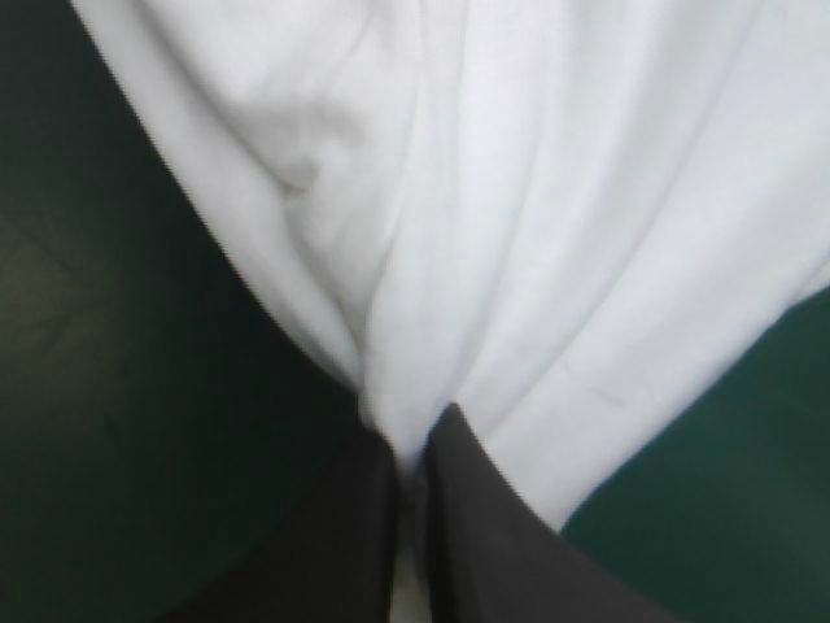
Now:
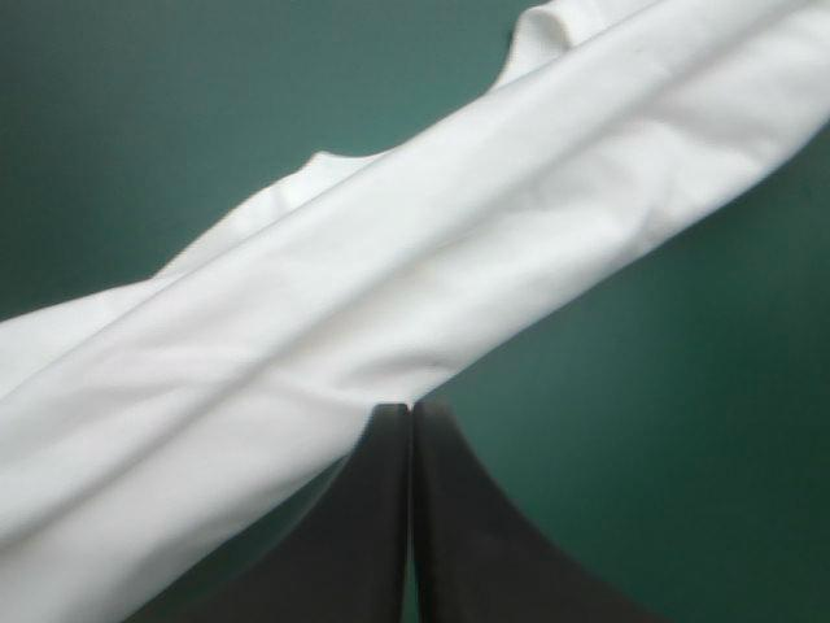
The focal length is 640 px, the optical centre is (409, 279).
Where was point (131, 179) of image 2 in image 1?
out of view
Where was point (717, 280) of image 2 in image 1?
out of view
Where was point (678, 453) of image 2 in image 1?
out of view
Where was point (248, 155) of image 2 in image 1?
out of view
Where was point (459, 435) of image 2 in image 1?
on the gripper
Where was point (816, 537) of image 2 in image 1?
out of view
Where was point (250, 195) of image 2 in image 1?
out of view
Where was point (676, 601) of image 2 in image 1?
out of view
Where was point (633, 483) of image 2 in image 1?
out of view
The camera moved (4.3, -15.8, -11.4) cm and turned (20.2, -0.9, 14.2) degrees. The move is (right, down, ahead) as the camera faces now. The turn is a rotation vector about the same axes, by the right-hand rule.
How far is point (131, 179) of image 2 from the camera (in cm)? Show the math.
Match in image 1: out of view, so can't triangulate
Depth by eye: about 28.2 cm
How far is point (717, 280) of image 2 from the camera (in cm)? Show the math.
Match in image 1: out of view, so can't triangulate
Depth by eye: about 32.0 cm
